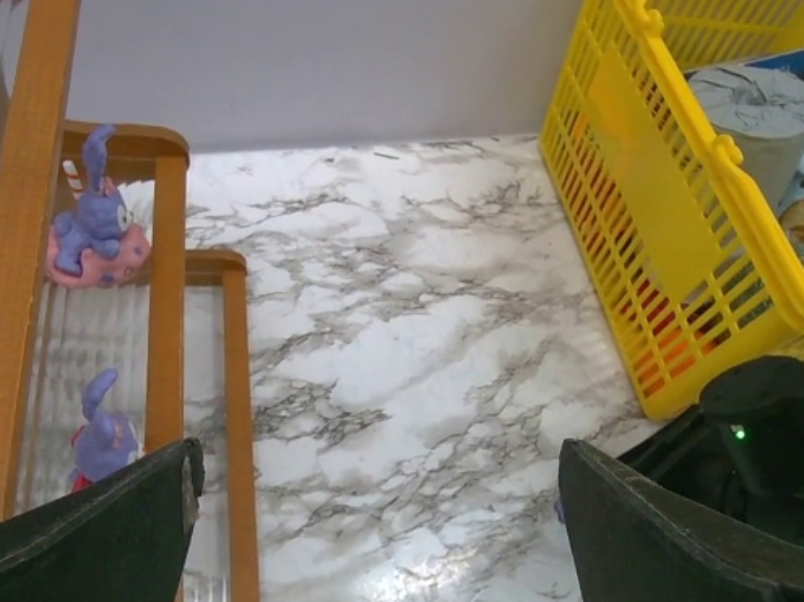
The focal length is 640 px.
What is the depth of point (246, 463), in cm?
49.6
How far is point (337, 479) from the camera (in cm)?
53.0
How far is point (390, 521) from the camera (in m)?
0.52
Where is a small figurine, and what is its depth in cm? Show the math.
Location: (96, 244)
Opposite edges: (99, 127), (99, 286)
Span in the image = 286 - 127 = 159 px
Physical span ≈ 8.9 cm
Distance = focal length × physical span / span in the image = 640 × 8.9 / 159 = 35.8 cm
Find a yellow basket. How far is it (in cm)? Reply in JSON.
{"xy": [705, 289], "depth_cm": 51.9}
